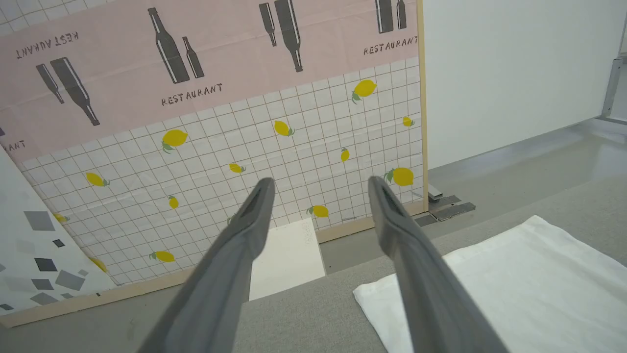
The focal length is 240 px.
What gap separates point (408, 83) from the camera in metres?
0.763

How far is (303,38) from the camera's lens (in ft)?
2.168

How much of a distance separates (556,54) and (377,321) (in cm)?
140.7

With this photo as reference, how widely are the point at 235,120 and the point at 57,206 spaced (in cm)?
65.0

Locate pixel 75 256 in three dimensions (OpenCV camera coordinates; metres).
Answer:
(-0.854, 0.319, 0.816)

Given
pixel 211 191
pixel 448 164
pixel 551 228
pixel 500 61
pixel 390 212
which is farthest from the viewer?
pixel 448 164

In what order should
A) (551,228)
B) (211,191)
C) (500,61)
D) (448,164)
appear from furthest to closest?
(448,164)
(500,61)
(211,191)
(551,228)

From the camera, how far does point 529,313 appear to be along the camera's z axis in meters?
0.273

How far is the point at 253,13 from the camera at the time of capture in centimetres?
61.5

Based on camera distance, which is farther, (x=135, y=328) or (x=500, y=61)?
(x=500, y=61)

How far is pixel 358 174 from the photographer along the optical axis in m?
0.869

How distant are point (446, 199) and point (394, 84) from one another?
0.598 m

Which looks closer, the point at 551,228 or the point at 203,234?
the point at 551,228

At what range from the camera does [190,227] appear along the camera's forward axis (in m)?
0.846

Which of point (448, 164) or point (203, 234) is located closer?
point (203, 234)

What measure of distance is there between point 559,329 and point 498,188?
3.161 ft

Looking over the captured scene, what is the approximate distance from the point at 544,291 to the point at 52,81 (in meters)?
1.091

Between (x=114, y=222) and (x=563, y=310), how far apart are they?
1.107 metres

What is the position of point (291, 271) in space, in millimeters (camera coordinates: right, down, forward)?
(-63, 311, 710)

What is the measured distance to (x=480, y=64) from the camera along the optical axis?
963mm

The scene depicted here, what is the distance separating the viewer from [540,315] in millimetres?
268

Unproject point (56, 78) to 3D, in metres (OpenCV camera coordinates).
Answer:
(-0.666, -0.232, 0.585)

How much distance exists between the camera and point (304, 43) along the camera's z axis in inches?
26.23
